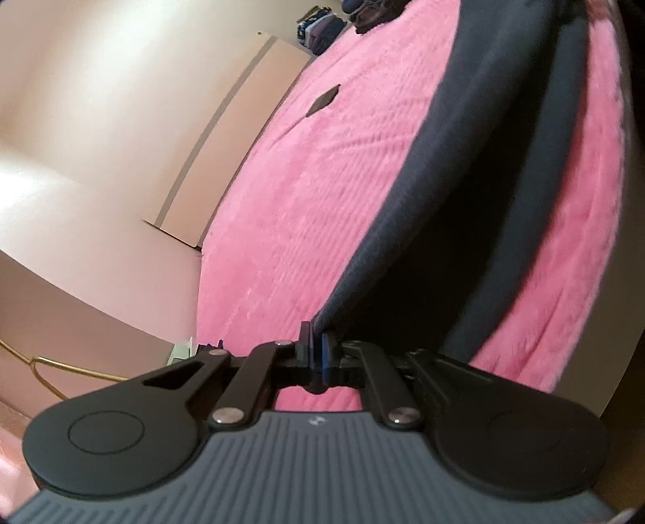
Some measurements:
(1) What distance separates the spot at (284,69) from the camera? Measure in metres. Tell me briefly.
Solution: The distance between the lens and the spot at (284,69) is 1.731 metres.
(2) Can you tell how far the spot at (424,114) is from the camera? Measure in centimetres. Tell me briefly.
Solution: The spot at (424,114) has a depth from the camera of 31.3 centimetres.
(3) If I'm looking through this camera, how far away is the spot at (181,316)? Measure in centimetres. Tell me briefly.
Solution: The spot at (181,316) is at a depth of 91.0 centimetres.
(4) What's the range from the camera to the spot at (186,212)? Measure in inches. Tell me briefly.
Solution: The spot at (186,212) sits 67.9 inches from the camera.
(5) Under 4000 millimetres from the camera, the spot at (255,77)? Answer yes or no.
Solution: yes
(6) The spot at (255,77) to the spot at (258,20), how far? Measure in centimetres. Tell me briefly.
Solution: Measured in 3D, the distance from the spot at (255,77) to the spot at (258,20) is 48.2 centimetres.
